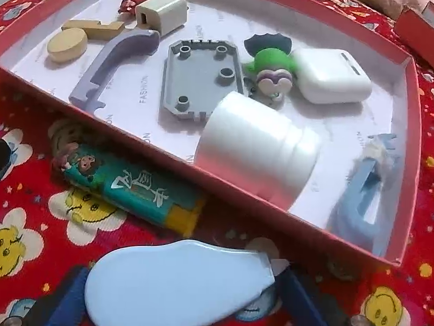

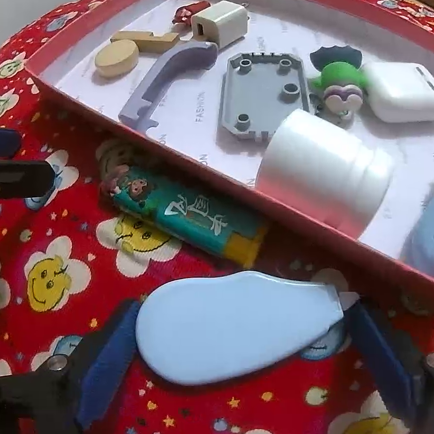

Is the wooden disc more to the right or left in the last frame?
Left
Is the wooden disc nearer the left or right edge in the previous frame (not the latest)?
Left
